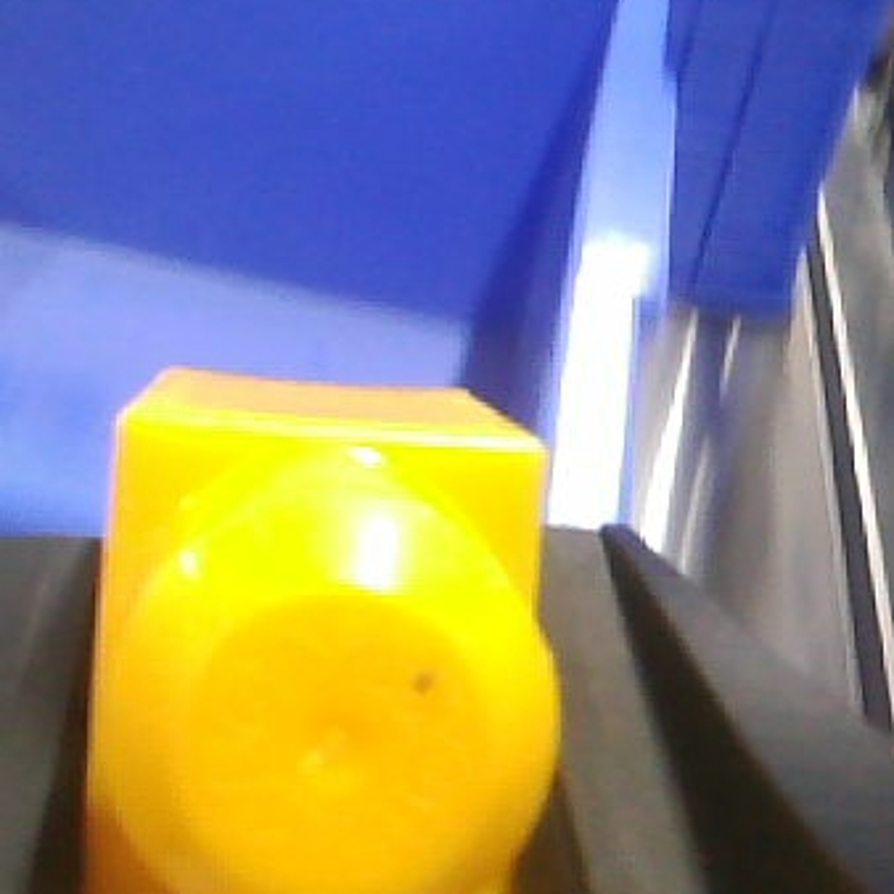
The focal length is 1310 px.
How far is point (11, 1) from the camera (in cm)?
55.6
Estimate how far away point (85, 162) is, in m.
0.584
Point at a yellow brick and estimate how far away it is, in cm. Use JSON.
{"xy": [324, 678], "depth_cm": 7.7}
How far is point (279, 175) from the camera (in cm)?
56.1
